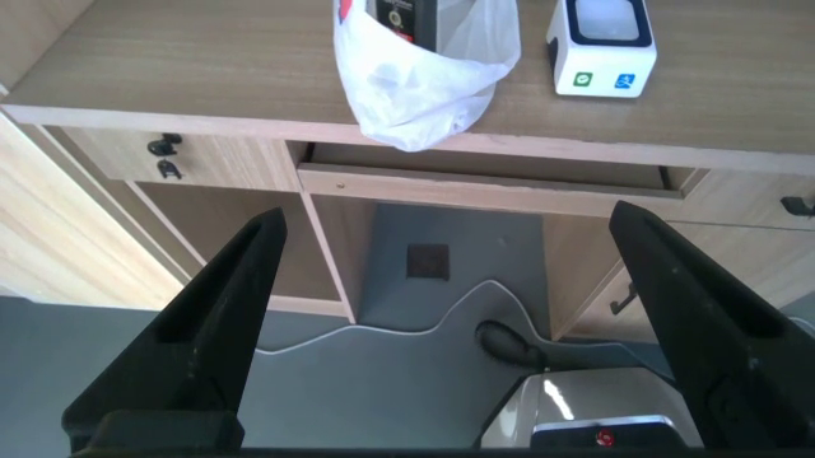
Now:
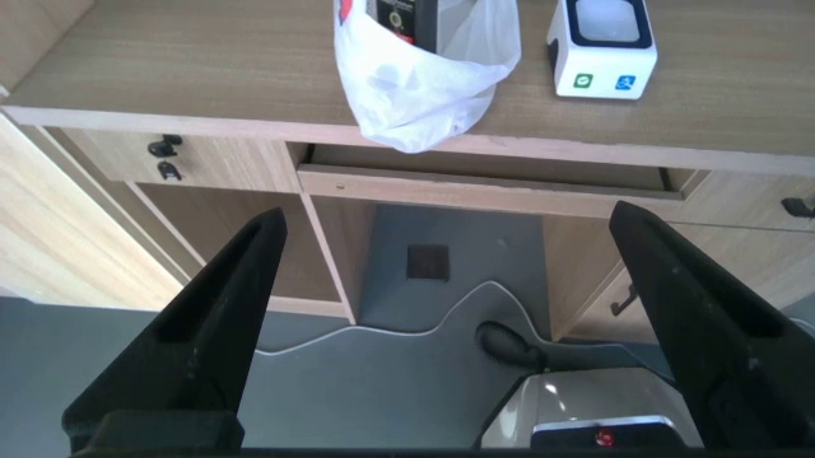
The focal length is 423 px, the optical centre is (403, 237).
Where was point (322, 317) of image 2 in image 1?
[322, 316]
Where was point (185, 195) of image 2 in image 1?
[185, 194]
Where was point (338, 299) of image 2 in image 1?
[338, 298]
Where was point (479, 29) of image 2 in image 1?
[479, 28]
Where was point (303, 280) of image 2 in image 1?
[303, 279]
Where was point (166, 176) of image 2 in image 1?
[165, 175]
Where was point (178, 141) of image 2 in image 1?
[178, 140]
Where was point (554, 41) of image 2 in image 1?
[554, 40]
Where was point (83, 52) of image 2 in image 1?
[83, 51]
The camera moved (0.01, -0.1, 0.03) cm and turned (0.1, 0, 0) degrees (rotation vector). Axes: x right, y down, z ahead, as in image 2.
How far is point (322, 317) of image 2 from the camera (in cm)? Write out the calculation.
Same point in image 1: (322, 316)
Lens distortion: small
Without the rotation = (322, 316) rotated by (-0.1, 0, 0) degrees = (322, 317)
Parallax in x = 322 - 322 = 0 px, too small to triangulate
Depth ~ 108.8 cm
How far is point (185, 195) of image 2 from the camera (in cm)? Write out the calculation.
Same point in image 1: (185, 194)
Lens distortion: small
Without the rotation = (185, 194) rotated by (-0.1, 0, 0) degrees = (185, 195)
Parallax in x = 185 - 185 = 0 px, too small to triangulate
Depth ~ 77.3 cm
